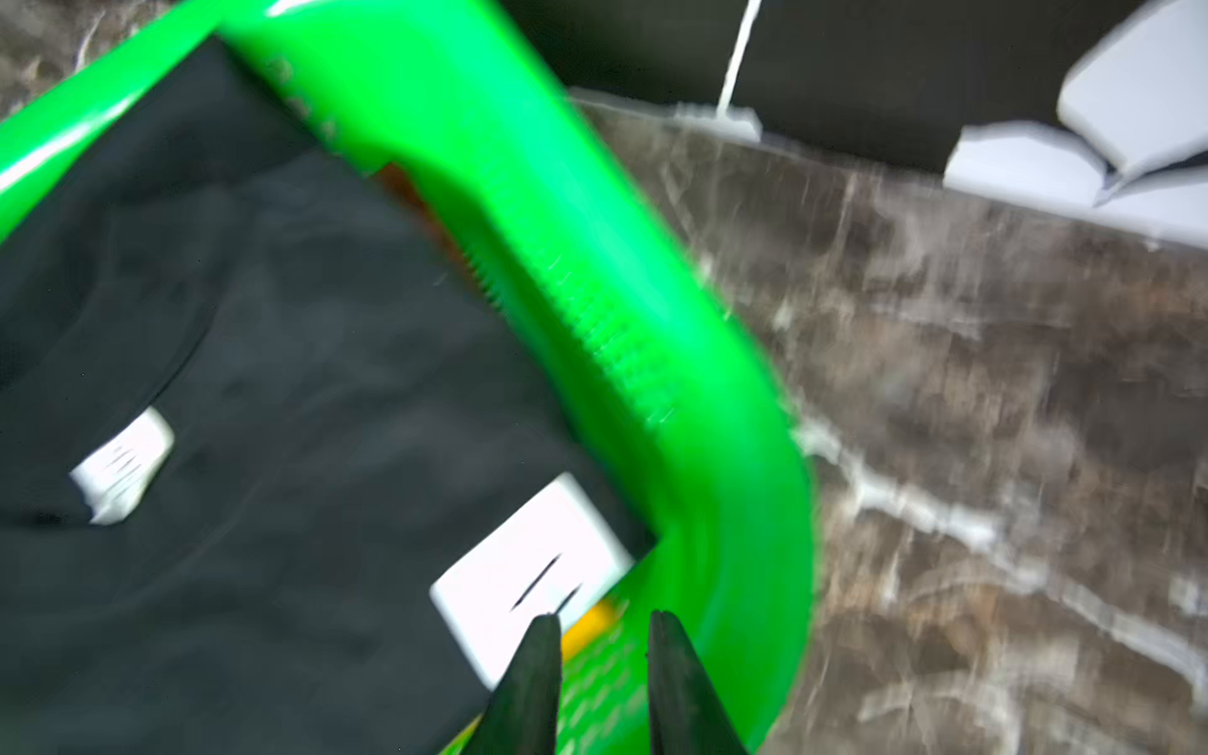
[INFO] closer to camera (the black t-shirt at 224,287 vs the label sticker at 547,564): the label sticker
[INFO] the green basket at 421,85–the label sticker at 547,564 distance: 16 cm
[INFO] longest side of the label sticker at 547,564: 5 cm
